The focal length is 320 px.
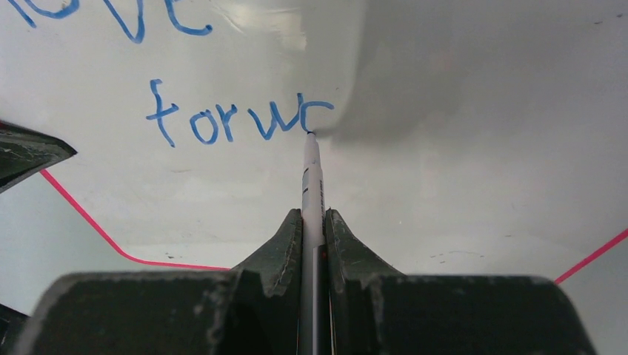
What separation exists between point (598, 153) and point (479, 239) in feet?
0.327

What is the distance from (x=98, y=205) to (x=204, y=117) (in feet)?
0.492

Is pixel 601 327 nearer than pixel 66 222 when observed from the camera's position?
No

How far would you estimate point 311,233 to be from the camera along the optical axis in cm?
11.8

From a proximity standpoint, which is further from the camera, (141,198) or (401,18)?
(141,198)

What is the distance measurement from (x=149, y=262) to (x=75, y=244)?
7.4 centimetres

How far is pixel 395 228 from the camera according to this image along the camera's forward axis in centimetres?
24.7

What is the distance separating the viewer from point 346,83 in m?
0.157

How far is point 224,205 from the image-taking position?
0.244 metres

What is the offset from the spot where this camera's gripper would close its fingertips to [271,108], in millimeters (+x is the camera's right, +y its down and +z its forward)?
(-24, -55, 22)

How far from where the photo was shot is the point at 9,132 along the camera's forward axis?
0.193 m

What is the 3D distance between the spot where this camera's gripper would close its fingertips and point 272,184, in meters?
0.077

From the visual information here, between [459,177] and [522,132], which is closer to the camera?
[522,132]

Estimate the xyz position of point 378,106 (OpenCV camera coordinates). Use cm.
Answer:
(3.2, -3.8, 16.5)

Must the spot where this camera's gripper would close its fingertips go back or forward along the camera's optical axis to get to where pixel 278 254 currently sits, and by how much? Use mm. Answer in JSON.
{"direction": "back", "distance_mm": 58}

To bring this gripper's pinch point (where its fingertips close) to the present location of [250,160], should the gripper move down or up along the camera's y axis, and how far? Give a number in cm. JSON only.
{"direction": "up", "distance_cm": 2.9}

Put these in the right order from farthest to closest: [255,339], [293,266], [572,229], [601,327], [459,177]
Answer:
[601,327] → [572,229] → [459,177] → [293,266] → [255,339]

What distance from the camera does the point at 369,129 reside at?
177 mm

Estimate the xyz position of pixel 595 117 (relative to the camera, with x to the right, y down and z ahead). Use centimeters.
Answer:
(14.1, -3.1, 15.9)

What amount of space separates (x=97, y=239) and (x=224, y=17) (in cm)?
27.4

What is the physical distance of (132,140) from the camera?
199 mm

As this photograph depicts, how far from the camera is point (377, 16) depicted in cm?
13.2

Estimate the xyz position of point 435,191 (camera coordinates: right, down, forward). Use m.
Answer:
(0.079, 0.008, 0.211)

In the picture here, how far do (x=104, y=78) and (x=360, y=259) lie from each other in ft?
0.541

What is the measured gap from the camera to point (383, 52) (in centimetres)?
14.3

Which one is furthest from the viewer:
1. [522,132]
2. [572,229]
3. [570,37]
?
[572,229]

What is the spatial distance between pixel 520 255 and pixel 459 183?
0.113 meters
